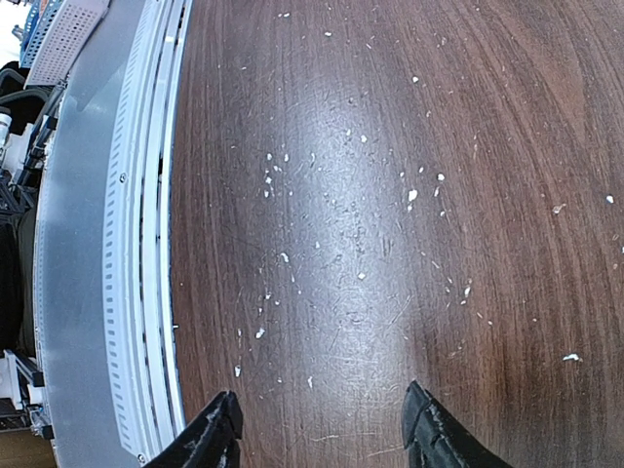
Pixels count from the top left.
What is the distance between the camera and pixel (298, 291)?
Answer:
17.2 cm.
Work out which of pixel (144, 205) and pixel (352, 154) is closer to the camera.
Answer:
Pixel (352, 154).
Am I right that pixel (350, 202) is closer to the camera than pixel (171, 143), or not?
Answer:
Yes.
